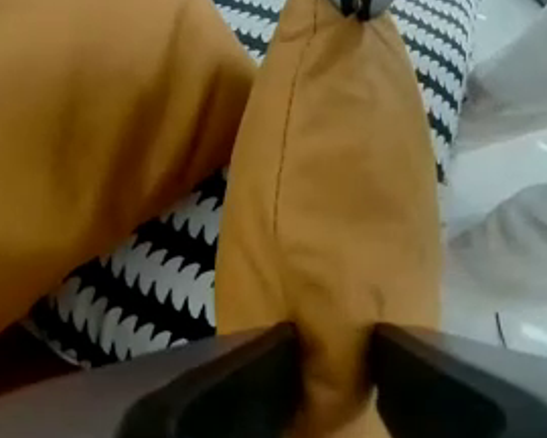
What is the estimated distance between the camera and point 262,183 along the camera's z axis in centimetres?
12.8

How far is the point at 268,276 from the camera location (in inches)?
4.75

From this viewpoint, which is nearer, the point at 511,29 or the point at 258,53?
the point at 258,53

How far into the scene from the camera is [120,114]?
0.660 ft

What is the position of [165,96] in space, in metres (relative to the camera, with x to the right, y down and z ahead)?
(-0.086, -0.091, 0.221)

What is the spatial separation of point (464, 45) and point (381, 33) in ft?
1.344

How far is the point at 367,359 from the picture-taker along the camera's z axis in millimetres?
104

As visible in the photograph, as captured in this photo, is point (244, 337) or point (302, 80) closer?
point (244, 337)

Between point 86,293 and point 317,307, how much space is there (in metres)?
0.269

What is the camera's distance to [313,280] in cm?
11.2

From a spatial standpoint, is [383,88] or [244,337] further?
[383,88]

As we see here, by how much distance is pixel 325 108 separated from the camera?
0.138 m

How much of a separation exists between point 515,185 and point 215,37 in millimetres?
987

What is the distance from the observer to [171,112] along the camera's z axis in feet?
0.747

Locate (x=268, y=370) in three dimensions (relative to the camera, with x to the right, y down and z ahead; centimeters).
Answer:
(-0.2, 4.5, 8.8)

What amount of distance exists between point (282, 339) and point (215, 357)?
0.089ft

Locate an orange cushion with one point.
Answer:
(325, 163)

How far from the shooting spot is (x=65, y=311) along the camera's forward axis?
0.282 meters
